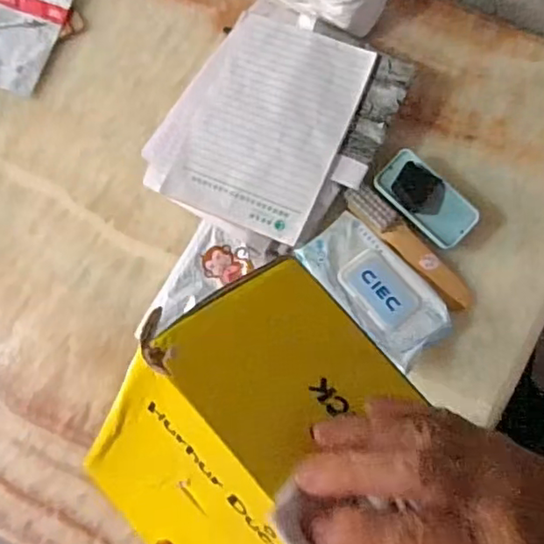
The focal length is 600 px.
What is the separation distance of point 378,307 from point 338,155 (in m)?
0.20

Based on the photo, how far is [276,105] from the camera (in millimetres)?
748

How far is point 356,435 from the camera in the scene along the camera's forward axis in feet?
0.86

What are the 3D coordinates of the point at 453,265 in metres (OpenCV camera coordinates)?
(0.233, -0.008, 0.727)

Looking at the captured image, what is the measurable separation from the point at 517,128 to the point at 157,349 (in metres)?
0.62

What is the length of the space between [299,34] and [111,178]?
310 mm

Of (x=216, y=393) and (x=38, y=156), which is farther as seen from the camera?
(x=38, y=156)

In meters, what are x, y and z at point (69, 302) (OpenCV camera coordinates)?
(-0.248, 0.039, 0.813)

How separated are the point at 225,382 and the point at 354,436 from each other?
0.06 m

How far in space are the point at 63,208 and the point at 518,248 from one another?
1.948 ft

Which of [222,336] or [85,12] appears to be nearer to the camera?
[222,336]

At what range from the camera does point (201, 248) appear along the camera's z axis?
77.4 cm

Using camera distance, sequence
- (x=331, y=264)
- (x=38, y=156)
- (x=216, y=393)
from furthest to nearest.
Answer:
1. (x=38, y=156)
2. (x=331, y=264)
3. (x=216, y=393)

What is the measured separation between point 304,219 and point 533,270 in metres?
0.29

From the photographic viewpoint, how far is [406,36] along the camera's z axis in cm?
76.6

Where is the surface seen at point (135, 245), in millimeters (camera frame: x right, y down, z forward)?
(-169, -35, 814)

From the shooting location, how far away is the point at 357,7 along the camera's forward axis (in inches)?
29.02

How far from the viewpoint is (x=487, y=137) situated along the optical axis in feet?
2.40

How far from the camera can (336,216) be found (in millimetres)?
739

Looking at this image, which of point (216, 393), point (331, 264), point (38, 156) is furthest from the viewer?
point (38, 156)

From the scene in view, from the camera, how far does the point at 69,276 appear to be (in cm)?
82.3

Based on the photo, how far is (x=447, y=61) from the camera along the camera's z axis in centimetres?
75.4

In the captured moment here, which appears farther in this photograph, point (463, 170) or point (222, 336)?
point (463, 170)
